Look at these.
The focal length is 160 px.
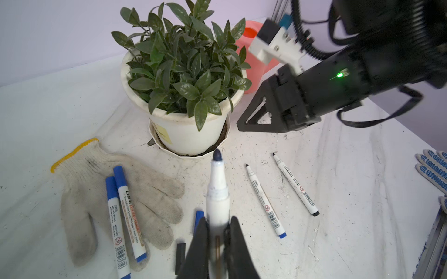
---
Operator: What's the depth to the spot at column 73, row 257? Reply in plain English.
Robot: From the lens, the spot at column 73, row 257 is about 0.213 m away.
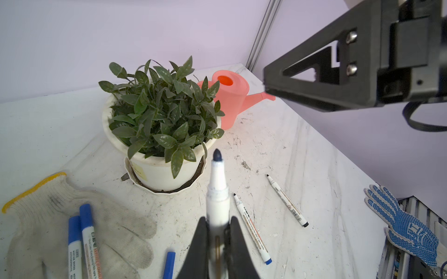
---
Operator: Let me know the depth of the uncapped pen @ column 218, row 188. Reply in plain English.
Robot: The uncapped pen @ column 218, row 188 sits 0.083 m from the camera.
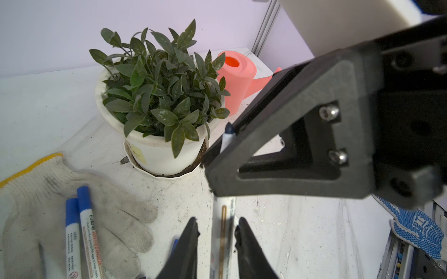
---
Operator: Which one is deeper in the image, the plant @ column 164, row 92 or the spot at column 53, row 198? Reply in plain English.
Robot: Of the spot at column 53, row 198 and the plant @ column 164, row 92, the more distant from the viewpoint is the spot at column 53, row 198.
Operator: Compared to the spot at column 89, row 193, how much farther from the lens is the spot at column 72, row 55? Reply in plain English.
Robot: The spot at column 72, row 55 sits deeper in the scene than the spot at column 89, row 193, by 0.109 m.
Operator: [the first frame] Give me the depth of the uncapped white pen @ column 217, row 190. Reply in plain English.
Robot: The estimated depth of the uncapped white pen @ column 217, row 190 from the camera is 0.080 m.
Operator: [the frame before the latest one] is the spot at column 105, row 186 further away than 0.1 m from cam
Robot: yes
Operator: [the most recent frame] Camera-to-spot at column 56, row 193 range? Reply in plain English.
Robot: Seen from the camera, the spot at column 56, row 193 lies at a depth of 0.231 m.
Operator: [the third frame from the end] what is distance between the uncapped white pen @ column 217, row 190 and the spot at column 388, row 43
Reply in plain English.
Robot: The real-world distance between the uncapped white pen @ column 217, row 190 and the spot at column 388, row 43 is approximately 0.191 m.
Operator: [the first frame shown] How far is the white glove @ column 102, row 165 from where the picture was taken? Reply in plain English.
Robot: Relative to the camera, the white glove @ column 102, row 165 sits at a depth of 0.268 m.
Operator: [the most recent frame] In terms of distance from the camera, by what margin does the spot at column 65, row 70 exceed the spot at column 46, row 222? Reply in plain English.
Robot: The spot at column 65, row 70 is farther from the camera than the spot at column 46, row 222 by 0.147 m.
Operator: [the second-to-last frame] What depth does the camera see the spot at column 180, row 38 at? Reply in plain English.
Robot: The distance between the camera and the spot at column 180, row 38 comes out to 0.470 m.
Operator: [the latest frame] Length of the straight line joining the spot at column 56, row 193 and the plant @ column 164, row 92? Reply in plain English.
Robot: The straight-line distance between the spot at column 56, row 193 and the plant @ column 164, row 92 is 0.226 m.
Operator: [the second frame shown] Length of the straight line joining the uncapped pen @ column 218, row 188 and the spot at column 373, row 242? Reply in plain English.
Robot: A straight line from the uncapped pen @ column 218, row 188 to the spot at column 373, row 242 would be 0.494 m long.
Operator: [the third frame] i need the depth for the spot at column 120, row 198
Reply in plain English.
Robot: The distance between the camera and the spot at column 120, row 198 comes out to 0.251 m.
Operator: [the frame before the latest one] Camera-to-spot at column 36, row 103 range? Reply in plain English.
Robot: From where the picture was taken, the spot at column 36, row 103 is about 0.344 m away.
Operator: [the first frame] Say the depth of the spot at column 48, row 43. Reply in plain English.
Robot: The estimated depth of the spot at column 48, row 43 from the camera is 0.320 m.
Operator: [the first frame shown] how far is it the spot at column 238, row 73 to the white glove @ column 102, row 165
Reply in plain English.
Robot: The Euclidean distance from the spot at column 238, row 73 to the white glove @ column 102, row 165 measures 0.263 m.
